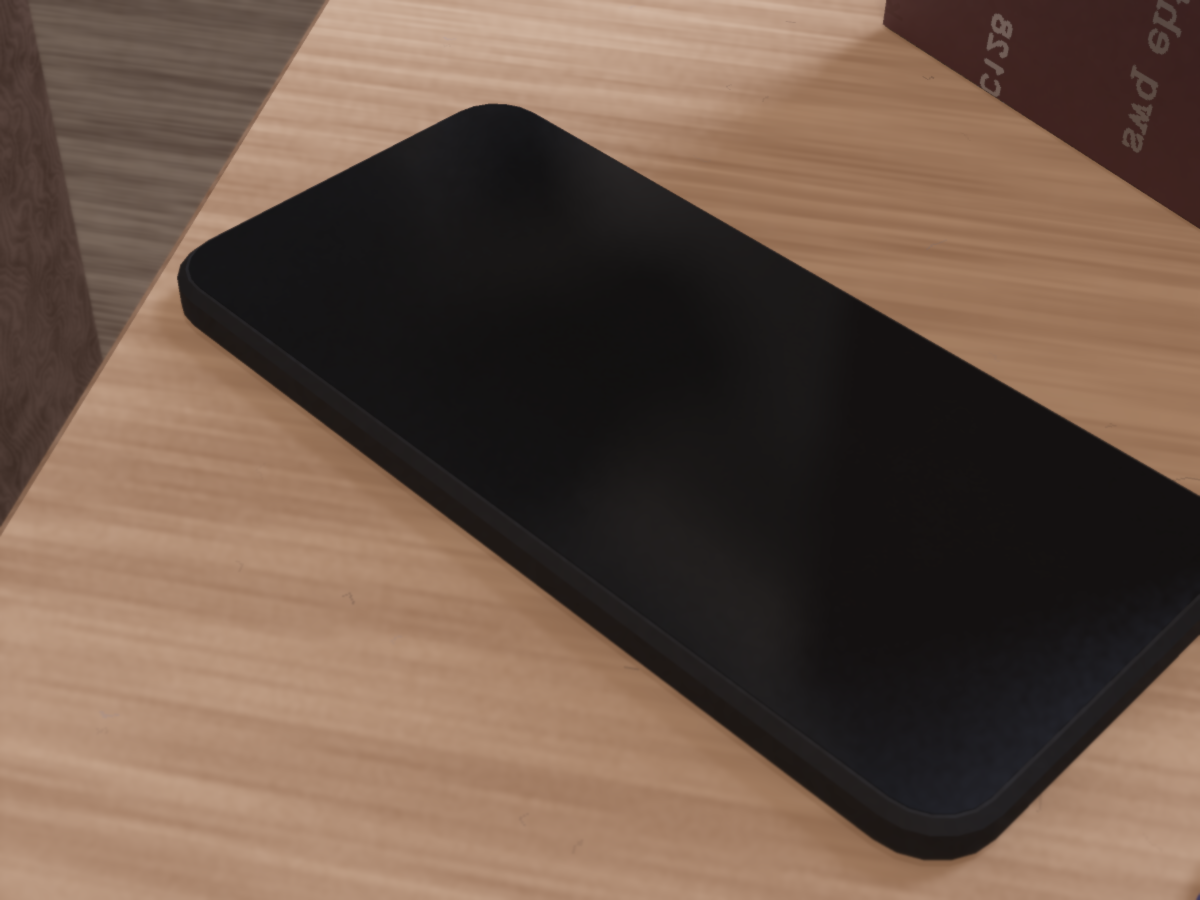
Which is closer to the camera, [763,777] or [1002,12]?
[763,777]

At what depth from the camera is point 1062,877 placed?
0.223 meters

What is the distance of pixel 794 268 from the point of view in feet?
0.969

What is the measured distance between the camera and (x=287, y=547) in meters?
0.259

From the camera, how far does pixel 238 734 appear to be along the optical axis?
0.772 ft

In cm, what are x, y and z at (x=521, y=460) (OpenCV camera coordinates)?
(-1.1, 0.1, 26.1)

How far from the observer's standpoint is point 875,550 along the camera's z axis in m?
0.250

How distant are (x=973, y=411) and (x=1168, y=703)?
0.052m

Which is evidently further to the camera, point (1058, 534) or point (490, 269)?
point (490, 269)

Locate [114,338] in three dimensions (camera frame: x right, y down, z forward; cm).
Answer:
(-35.9, -8.2, 137.2)

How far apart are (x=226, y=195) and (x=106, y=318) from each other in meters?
1.112

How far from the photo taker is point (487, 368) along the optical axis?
0.904 ft

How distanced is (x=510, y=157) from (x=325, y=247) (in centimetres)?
3.9

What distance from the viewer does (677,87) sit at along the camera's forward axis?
13.73 inches

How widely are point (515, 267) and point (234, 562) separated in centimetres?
6.9

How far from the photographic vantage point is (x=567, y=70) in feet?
1.155

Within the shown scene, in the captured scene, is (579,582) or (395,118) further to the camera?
(395,118)
